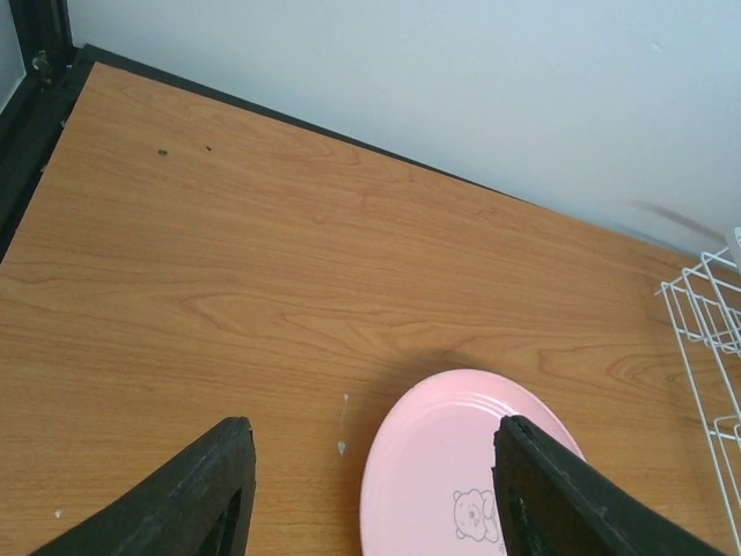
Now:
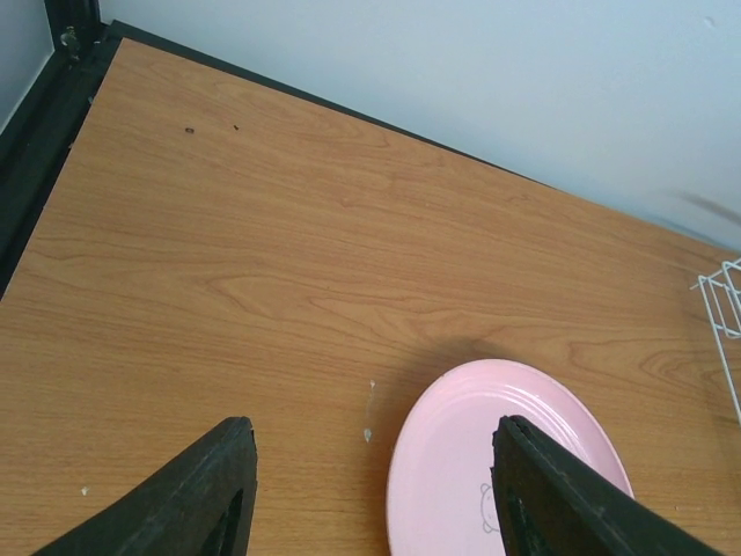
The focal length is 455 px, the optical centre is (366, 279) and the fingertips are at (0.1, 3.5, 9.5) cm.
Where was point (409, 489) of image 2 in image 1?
[382, 500]
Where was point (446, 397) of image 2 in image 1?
[418, 408]
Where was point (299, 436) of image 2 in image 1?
[274, 450]
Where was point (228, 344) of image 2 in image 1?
[202, 362]
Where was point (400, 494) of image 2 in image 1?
[373, 504]
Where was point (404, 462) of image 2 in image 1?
[377, 473]
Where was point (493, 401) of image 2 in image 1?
[465, 410]
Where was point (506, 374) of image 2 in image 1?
[477, 383]
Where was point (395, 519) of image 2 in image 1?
[369, 529]
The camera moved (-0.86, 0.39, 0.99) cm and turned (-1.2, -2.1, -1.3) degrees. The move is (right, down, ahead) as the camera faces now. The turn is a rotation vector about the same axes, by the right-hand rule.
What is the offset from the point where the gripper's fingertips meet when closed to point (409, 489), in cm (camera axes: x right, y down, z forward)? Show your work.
In image 1: (382, 500)
Lens distortion: small
Corrected for the turn = (382, 500) rotated by (1.2, 2.1, 1.3) degrees = (394, 489)
Shift in x = 394 - 409 = -15 px
Pixels from centre = 394 - 366 = 28 px
Depth = (focal length · move right - pixels from centre · move ahead) / shift = (455 · (-0.86) - 28 · 0.99) / (-15) = (-391.3 - 27.72) / (-15) = -419.02 / (-15) = 27.9 cm
Right of the camera = (x - centre x) · depth / focal length = (409 - 366) · 27.9 / 455 = 2.6 cm
Down from the camera = (y - centre y) · depth / focal length = (489 - 279) · 27.9 / 455 = 12.9 cm
From the fingertips = (right, down, depth) - fingertips = (2.6, 12.9, 27.9) - (0.1, 3.5, 9.5) = (2.5, 9.4, 18.4) cm
Would closing now pinch that exact spot? no
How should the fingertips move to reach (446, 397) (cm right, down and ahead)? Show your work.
In image 1: (418, 408)
Lens distortion: small
Corrected for the turn = (418, 408) rotated by (1.2, 2.1, 1.3) degrees = (432, 400)
Shift in x = 432 - 446 = -14 px
Pixels from centre = 432 - 366 = 66 px
Depth = (focal length · move right - pixels from centre · move ahead) / shift = (455 · (-0.86) - 66 · 0.99) / (-14) = (-391.3 - 65.34) / (-14) = -456.64 / (-14) = 32.6 cm
Right of the camera = (x - centre x) · depth / focal length = (446 - 366) · 32.6 / 455 = 5.7 cm
Down from the camera = (y - centre y) · depth / focal length = (397 - 279) · 32.6 / 455 = 8.5 cm
From the fingertips = (right, down, depth) - fingertips = (5.7, 8.5, 32.6) - (0.1, 3.5, 9.5) = (5.6, 5.0, 23.1) cm
Would closing now pinch that exact spot? no
